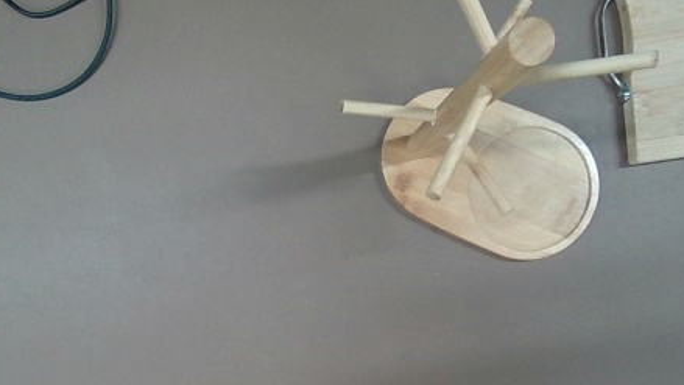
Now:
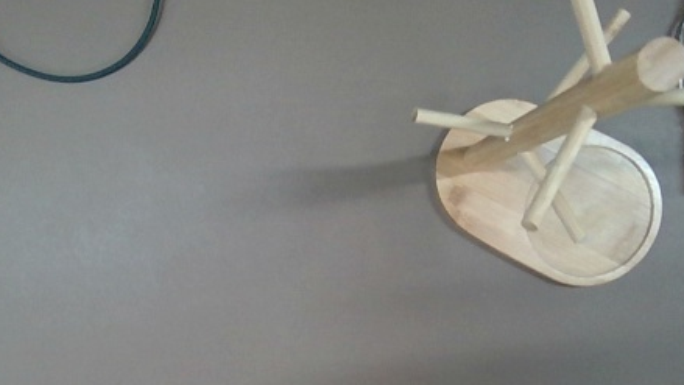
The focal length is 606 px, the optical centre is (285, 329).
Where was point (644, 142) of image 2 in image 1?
[578, 120]
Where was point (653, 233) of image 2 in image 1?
[593, 205]
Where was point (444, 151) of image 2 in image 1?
[388, 141]
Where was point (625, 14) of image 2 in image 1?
[527, 1]
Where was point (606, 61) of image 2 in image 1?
[493, 43]
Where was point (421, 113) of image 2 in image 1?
[347, 104]
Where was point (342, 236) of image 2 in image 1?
[298, 227]
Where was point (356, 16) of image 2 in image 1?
[296, 21]
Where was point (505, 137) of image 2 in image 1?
[431, 122]
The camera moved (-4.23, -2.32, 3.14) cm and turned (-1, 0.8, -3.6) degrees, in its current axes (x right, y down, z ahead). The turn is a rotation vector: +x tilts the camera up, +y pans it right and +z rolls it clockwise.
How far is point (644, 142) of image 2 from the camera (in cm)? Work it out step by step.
In image 1: (578, 120)
Lens distortion: small
With the camera's turn undone = (578, 120) rotated by (1, -0.8, 3.6) degrees = (582, 128)
Shift in x = 582 - 644 = -62 px
Pixels from centre = 582 - 285 = 297 px
Depth = (focal length * move right - pixels from centre * move ahead) / shift = (606 * (-4.23) - 297 * 3.14) / (-62) = (-2563.38 - 932.58) / (-62) = -3495.96 / (-62) = 56.4 cm
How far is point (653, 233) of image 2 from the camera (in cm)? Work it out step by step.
In image 1: (593, 205)
Lens distortion: small
With the camera's turn undone = (593, 205) rotated by (1, -0.8, 3.6) degrees = (591, 214)
Shift in x = 591 - 653 = -62 px
Pixels from centre = 591 - 285 = 306 px
Depth = (focal length * move right - pixels from centre * move ahead) / shift = (606 * (-4.23) - 306 * 3.14) / (-62) = (-2563.38 - 960.84) / (-62) = -3524.22 / (-62) = 56.8 cm
